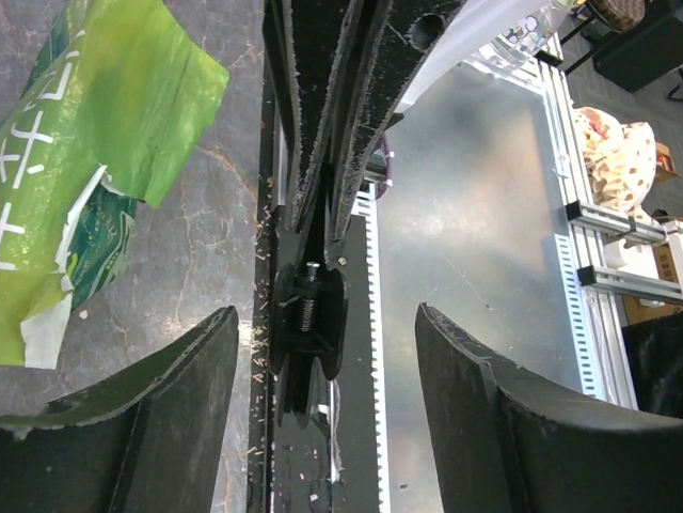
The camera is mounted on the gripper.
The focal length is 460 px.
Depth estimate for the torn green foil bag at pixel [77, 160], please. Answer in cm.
24.0 centimetres.
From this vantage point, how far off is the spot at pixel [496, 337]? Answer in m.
0.610 metres.
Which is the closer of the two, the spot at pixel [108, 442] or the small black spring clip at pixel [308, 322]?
The spot at pixel [108, 442].
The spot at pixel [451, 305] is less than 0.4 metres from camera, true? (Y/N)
N.
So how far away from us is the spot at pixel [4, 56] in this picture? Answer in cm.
41.8 centimetres.
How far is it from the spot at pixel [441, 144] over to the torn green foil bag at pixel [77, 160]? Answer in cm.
53.4 centimetres.
